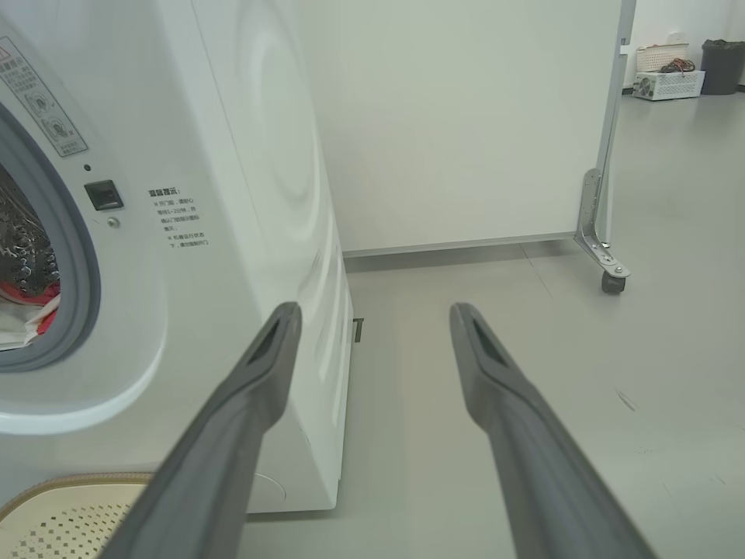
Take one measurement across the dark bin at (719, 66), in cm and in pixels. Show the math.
Real size ≈ 29.9 cm
Edge pixels: (700, 66), (743, 68)
Size in pixels = √((743 - 700)² + (68 - 66)²) = 43 px
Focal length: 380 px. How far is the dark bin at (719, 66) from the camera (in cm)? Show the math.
Distance from the camera = focal length · real size / size in pixels = 380 · 29.9 / 43 = 264.2 cm
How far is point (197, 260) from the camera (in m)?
0.283
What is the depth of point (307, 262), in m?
0.481
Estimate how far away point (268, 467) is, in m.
0.443
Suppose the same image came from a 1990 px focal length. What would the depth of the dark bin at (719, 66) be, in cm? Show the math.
Distance from the camera = focal length · real size / size in pixels = 1990 · 29.9 / 43 = 1383.7 cm
